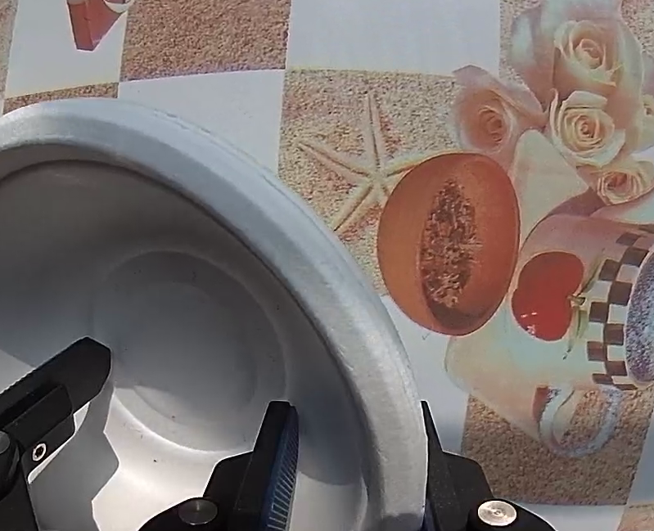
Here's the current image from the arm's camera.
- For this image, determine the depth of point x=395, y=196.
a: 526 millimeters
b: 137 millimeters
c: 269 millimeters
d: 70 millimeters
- b: 137 millimeters
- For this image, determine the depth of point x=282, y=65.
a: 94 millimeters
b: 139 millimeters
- b: 139 millimeters
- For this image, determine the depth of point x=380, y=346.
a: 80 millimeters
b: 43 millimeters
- a: 80 millimeters
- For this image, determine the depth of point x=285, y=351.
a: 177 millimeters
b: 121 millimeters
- b: 121 millimeters
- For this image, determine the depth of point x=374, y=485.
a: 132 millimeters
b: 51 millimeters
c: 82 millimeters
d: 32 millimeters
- c: 82 millimeters
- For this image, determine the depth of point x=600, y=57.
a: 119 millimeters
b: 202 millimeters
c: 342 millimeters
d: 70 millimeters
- a: 119 millimeters
